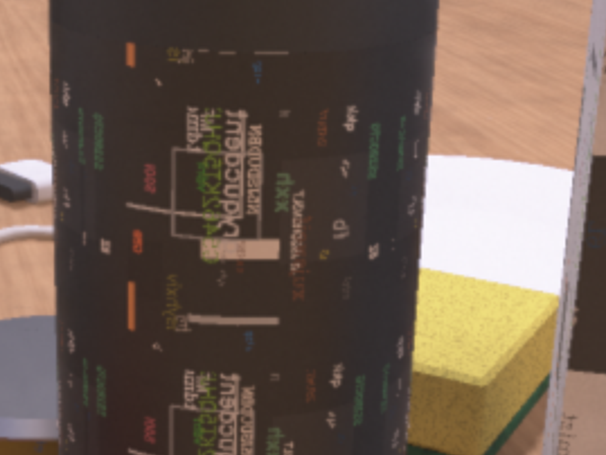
Q1. Is it the case that the spot at pixel (314, 219) lies farther from the camera than the plug at (23, 181)?
A1. no

Q2. Is distance camera to the spot at pixel (46, 212) smaller than 0.5 m?
A2. no

Q3. In this picture, how far from the camera is the spot at pixel (397, 84) (m)? Reply in plain English.
A3. 0.284 m.

Q4. Please report the distance between the lens and the spot at pixel (174, 84). (in m) Reply in plain English.
A4. It's roughly 0.270 m from the lens.

Q5. How far back from the lens is the spot at pixel (426, 230) (m)? Reply in plain English.
A5. Around 0.643 m.

Q6. Distance from the spot at pixel (303, 406) to the plug at (23, 181) (m)? Reply in plain English.
A6. The distance is about 0.408 m.

Q7. Find the real distance, not the image one, between the spot at pixel (397, 84) and the spot at pixel (46, 212). (in m) Reply in plain English.
A7. ~0.403 m

